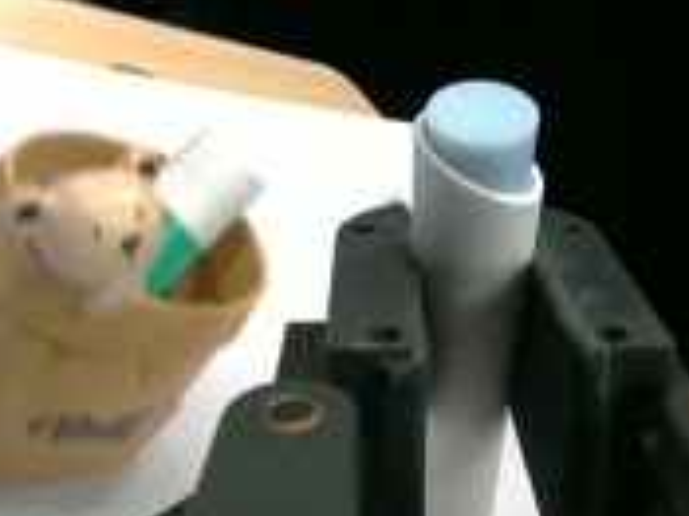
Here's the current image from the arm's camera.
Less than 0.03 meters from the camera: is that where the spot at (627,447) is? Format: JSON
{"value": false}

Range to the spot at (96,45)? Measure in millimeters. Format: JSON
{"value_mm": 500}

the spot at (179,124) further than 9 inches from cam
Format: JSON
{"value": true}

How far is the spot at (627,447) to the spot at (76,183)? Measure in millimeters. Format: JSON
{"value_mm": 142}

